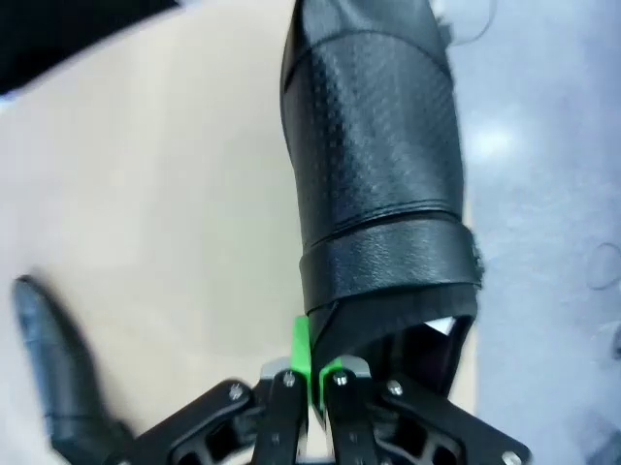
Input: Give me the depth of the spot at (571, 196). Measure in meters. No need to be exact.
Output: Around 1.13 m
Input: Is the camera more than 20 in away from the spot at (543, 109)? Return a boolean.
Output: True
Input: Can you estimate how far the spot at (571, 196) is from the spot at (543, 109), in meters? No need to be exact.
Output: Around 0.36 m
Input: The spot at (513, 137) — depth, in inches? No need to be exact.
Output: Around 43 in
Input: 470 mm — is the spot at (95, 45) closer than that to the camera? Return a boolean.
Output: True
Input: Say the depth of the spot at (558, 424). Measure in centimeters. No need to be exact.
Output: Around 145 cm
